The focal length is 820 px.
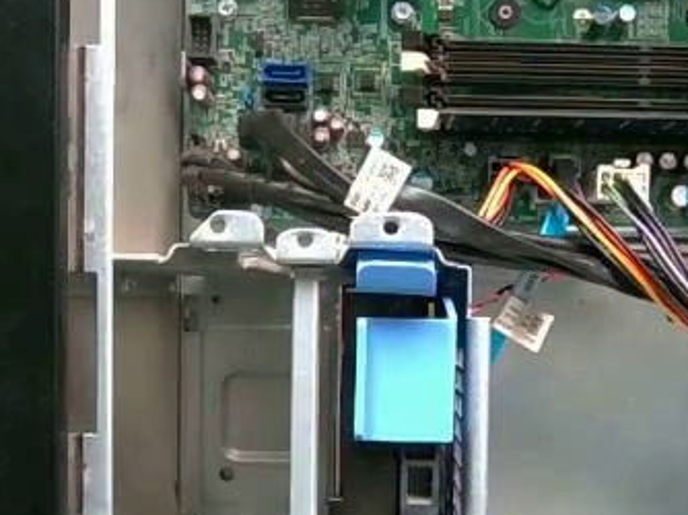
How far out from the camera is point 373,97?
0.313m

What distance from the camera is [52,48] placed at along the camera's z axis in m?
0.158

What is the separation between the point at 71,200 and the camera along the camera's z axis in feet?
0.528

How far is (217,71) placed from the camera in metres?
0.315

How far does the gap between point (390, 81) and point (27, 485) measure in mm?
208

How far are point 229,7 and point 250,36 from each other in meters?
0.013

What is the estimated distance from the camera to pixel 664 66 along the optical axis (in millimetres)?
301

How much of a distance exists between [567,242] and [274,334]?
12.2 centimetres

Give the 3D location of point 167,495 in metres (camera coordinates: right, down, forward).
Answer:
(-0.064, 0.087, 0.294)

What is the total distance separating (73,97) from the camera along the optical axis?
0.533 feet

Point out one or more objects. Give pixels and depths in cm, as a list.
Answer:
- disk (404, 378): 16.9 cm

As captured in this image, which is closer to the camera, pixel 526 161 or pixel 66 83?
pixel 66 83

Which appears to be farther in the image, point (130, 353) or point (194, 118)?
point (194, 118)

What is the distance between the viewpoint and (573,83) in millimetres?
303

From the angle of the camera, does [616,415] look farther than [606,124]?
Yes

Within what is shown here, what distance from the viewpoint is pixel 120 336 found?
0.807 ft

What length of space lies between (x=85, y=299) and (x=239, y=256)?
0.038 m

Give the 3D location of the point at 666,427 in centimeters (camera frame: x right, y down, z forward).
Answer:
(13.2, 6.9, 32.1)
